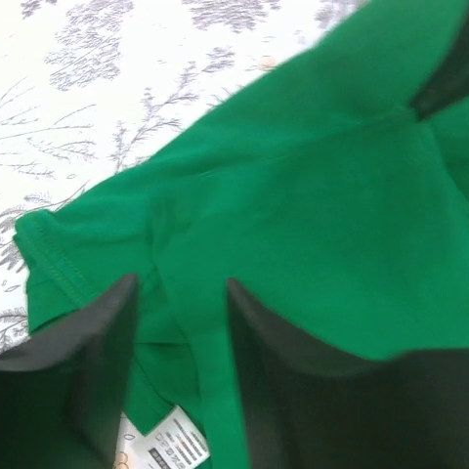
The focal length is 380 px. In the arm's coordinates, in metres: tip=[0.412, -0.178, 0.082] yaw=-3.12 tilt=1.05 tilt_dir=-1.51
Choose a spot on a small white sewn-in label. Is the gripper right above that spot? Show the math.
Small white sewn-in label: pixel (166, 445)
Spot straight below the gripper: (188, 289)
Offset right in the image: about -0.012 m
Offset up in the image: about -0.080 m
Image right, in the arm's axes = (cos(yaw), sin(yaw)) = (cos(-3.12), sin(-3.12)) = (-1.000, -0.022)
Image up, in the arm's axes = (-sin(yaw), cos(yaw)) = (0.022, -1.000)
Move = offset right * image right + offset up * image up = -0.012 * (-1.000, -0.022) + (-0.080) * (0.022, -1.000) = (0.010, 0.080) m
Target = tip + move = (0.412, -0.178) + (0.010, 0.080) = (0.422, -0.098) m
Distance to move = sqrt(0.010^2 + 0.080^2) = 0.081 m
Lined up (within 0.02 m)? 0.081 >= 0.02, so no
